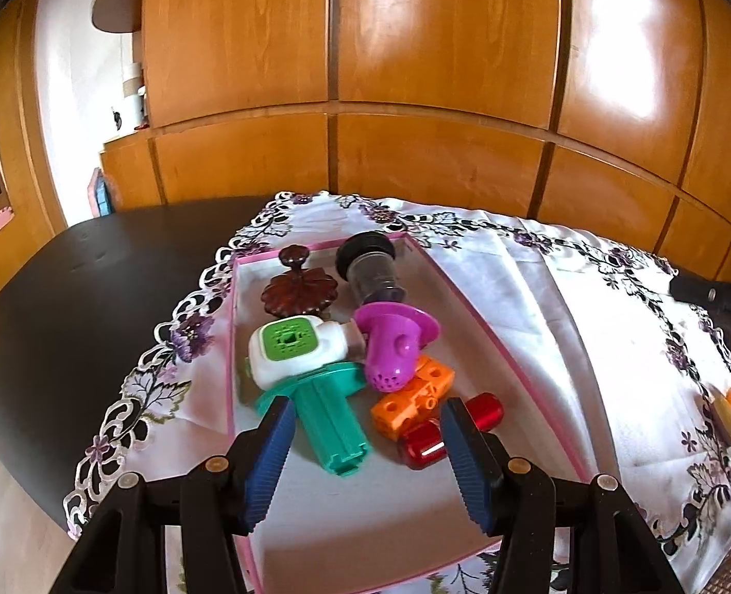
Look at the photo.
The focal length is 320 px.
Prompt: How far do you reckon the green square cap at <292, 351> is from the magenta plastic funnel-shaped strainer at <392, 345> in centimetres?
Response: about 6.1 centimeters

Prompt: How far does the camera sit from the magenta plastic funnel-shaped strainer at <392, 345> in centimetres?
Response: about 18.4 centimeters

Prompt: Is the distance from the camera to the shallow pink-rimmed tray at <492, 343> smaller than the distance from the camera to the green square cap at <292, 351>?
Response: no

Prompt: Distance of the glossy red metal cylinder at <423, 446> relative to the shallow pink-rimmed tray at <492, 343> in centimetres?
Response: about 9.8 centimeters

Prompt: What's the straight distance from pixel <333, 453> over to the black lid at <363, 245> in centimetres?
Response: about 17.6 centimeters

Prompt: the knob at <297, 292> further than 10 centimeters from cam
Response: yes

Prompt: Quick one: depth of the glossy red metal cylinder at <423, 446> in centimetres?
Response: about 16.0 centimeters

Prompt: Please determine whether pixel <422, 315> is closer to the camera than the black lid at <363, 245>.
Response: yes

